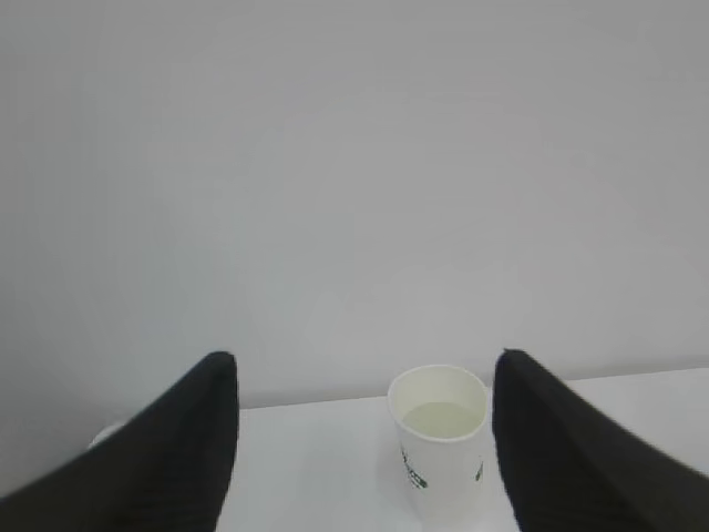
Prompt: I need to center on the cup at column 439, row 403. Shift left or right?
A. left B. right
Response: B.

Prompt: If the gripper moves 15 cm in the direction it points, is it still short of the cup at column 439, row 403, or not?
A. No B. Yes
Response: B.

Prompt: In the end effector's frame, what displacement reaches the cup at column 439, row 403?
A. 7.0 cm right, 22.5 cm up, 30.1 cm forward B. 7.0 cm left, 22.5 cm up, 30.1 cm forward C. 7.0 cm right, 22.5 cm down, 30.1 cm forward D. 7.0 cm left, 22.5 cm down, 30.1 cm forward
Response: C.

